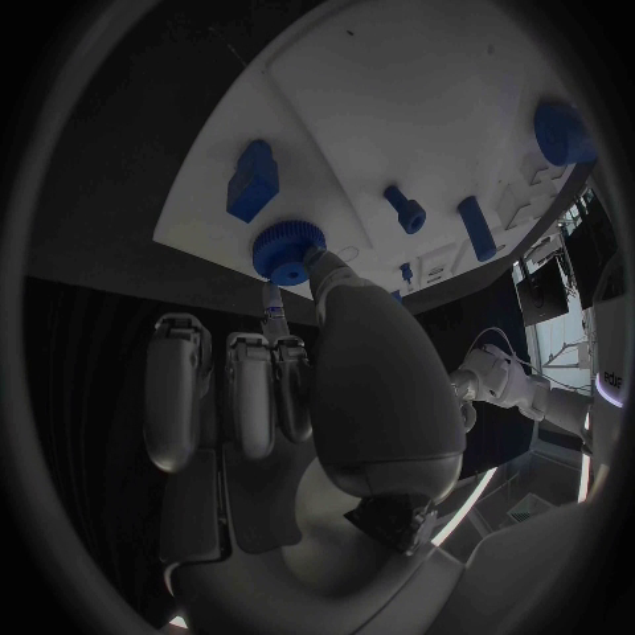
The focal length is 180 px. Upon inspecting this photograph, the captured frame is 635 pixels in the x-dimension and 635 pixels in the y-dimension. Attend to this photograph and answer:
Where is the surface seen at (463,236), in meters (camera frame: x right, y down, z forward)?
(0.184, -0.078, 0.162)

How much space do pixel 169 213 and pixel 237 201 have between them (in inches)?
2.39

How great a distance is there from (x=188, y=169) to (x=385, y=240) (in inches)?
5.61

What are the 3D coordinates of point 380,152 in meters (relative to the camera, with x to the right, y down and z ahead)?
(0.031, -0.060, 0.065)

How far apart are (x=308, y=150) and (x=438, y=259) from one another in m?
0.21

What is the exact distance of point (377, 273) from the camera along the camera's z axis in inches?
8.77

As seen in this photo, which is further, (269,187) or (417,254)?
(417,254)

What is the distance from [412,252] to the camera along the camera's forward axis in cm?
18.4

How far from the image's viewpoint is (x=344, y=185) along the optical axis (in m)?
0.08

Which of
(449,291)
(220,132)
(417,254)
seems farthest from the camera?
(449,291)

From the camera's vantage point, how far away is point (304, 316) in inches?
13.87

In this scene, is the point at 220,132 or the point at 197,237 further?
the point at 197,237

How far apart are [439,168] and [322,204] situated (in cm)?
7.5

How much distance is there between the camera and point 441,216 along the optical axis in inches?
4.29

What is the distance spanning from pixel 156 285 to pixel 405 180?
22.7 centimetres

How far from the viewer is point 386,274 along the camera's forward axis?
0.23m

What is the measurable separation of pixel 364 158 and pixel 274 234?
0.07 meters

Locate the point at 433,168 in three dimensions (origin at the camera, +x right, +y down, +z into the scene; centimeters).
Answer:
(6.7, -6.6, 7.2)

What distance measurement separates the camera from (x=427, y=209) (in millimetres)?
102

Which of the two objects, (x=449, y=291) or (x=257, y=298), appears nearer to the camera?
(x=257, y=298)

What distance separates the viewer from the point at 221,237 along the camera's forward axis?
11.3 cm

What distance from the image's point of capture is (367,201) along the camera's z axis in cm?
9.3

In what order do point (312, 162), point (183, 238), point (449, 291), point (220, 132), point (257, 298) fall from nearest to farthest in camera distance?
point (220, 132) < point (312, 162) < point (183, 238) < point (257, 298) < point (449, 291)
